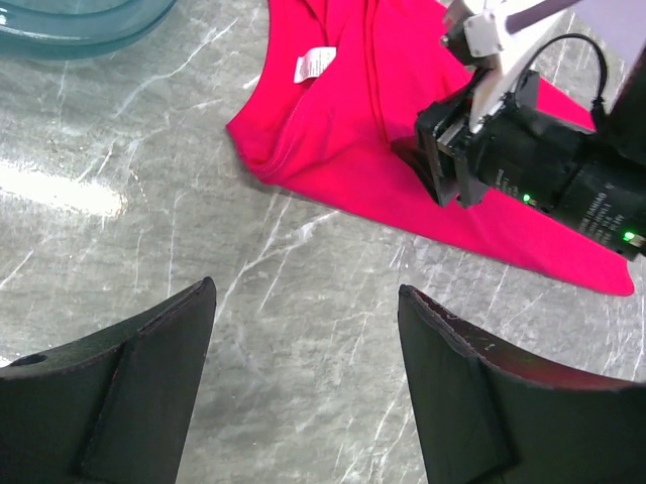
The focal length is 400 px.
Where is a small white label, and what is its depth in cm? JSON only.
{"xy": [310, 66], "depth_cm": 33.1}
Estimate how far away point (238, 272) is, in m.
0.318
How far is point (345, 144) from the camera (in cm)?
36.1
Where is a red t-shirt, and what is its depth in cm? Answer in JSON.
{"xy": [315, 136], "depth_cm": 31.9}
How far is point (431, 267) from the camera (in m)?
0.425
